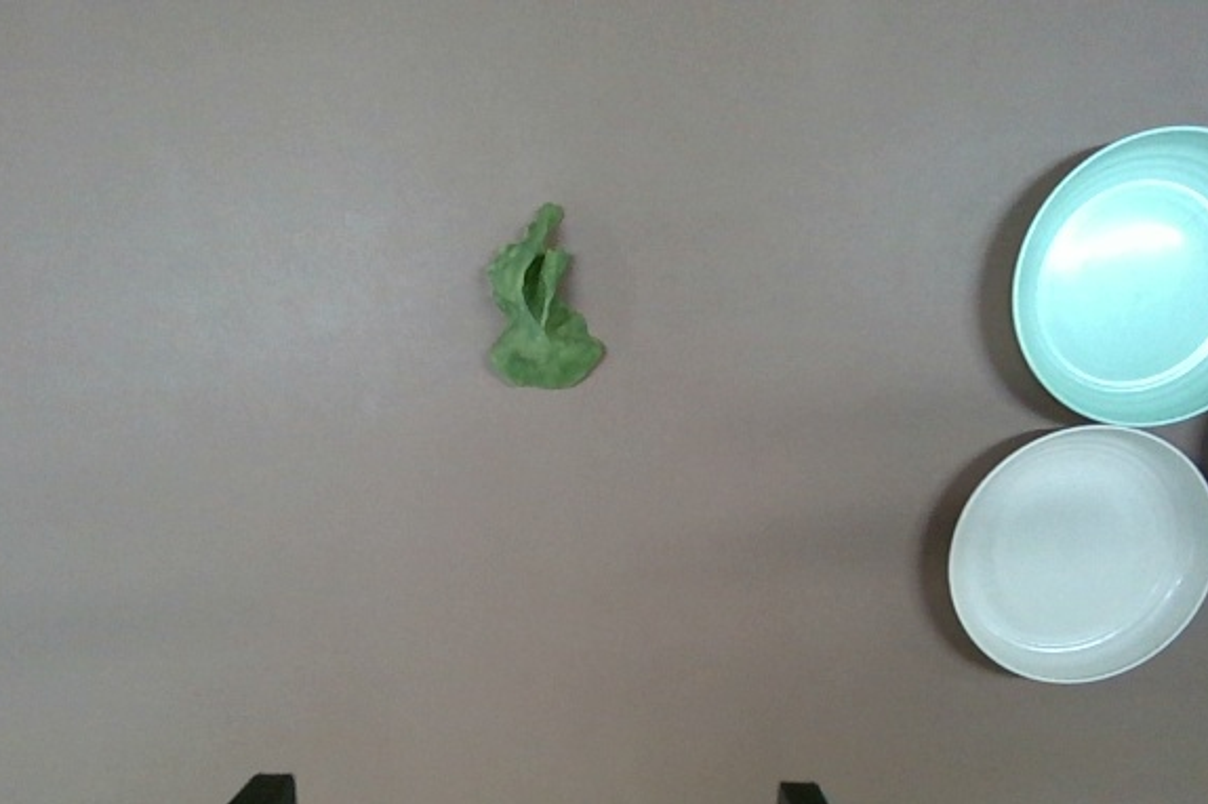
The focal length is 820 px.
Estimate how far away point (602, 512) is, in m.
0.620
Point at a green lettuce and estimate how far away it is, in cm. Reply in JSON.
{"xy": [548, 348], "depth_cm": 56.1}
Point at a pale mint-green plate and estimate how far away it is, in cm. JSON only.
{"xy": [1137, 268], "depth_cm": 57.0}
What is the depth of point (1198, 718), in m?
0.650
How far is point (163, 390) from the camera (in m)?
0.603
